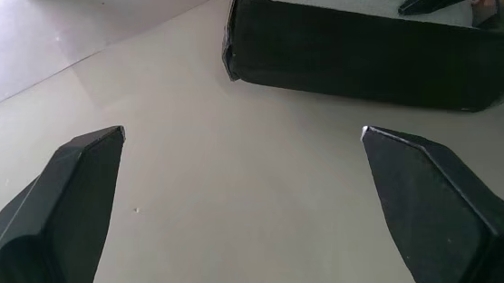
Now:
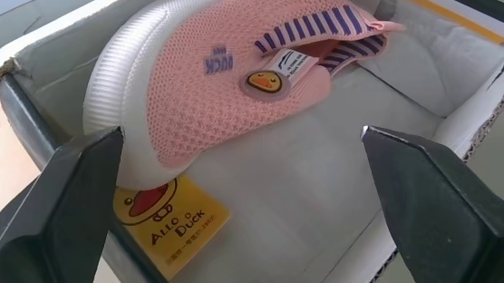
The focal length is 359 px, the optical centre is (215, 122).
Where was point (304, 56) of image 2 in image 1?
moved
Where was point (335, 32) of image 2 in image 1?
moved
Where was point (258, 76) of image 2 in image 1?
moved
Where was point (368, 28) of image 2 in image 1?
moved
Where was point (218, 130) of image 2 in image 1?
moved
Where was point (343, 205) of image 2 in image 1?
hidden
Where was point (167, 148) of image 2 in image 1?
moved
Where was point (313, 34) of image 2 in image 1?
moved
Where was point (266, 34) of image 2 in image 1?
moved
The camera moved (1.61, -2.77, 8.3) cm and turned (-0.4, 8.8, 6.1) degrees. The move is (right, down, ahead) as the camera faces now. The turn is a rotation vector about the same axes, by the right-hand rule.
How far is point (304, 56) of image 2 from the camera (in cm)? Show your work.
Match in image 1: it moved, so can't triangulate
Depth: about 17.9 cm
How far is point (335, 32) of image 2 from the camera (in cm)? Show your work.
Match in image 1: it moved, so can't triangulate
Depth: about 17.9 cm
